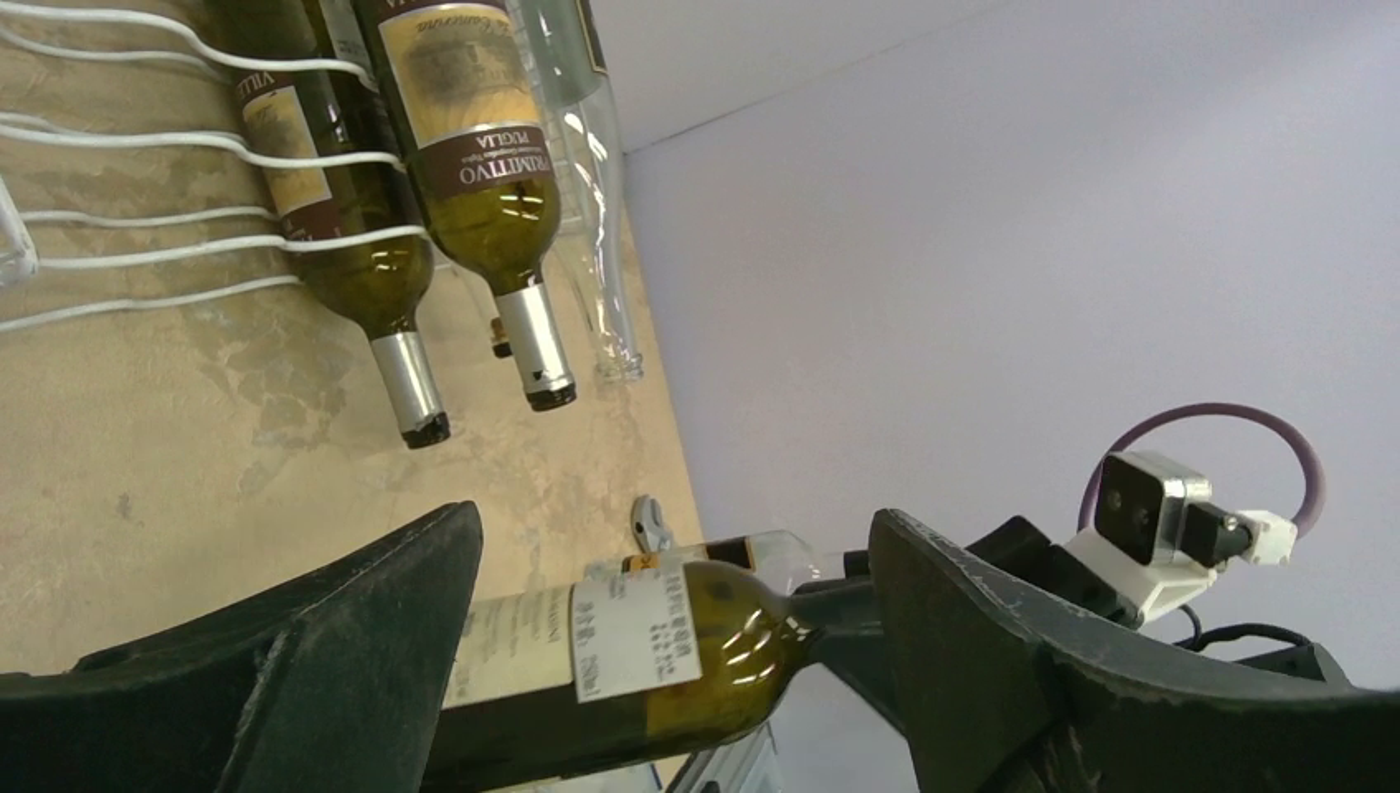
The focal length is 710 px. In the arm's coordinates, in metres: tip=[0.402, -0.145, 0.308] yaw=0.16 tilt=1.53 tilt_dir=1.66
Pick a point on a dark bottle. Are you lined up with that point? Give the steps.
Dark bottle: pixel (624, 669)
Spot straight below the gripper: left of the image
Gap right in the image ≈ 0.119 m
Gap up in the image ≈ 0.011 m
Image right, in the arm's axes = (cos(yaw), sin(yaw)) = (cos(0.16), sin(0.16)) = (0.987, 0.159)
Image up, in the arm's axes = (-sin(yaw), cos(yaw)) = (-0.159, 0.987)
Move = gap right × image right + gap up × image up = 0.119 × (0.987, 0.159) + 0.011 × (-0.159, 0.987) = (0.116, 0.030) m
New position = tip + move = (0.402, -0.145) + (0.116, 0.030) = (0.518, -0.115) m
Distance to move = √(0.116² + 0.030²) = 0.120 m
Lined up (within 0.02 m)? 0.120 ≥ 0.02, so no
